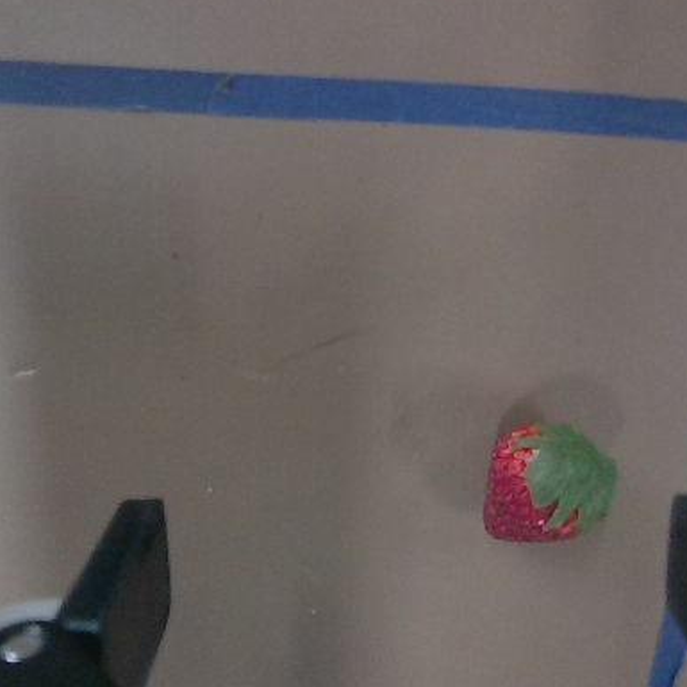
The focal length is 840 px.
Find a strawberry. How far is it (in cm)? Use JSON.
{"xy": [548, 479], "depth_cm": 20.3}
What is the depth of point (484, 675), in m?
0.25
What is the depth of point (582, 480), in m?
0.20
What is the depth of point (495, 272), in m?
0.21
